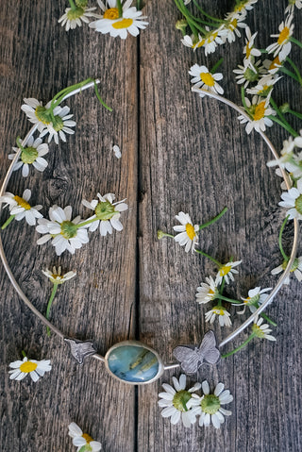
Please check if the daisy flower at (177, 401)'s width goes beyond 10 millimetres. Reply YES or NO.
YES
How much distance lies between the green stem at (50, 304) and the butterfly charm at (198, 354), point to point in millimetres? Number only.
70
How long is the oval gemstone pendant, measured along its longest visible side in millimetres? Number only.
26
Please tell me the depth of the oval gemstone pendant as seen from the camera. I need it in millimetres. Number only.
378
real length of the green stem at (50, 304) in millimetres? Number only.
23
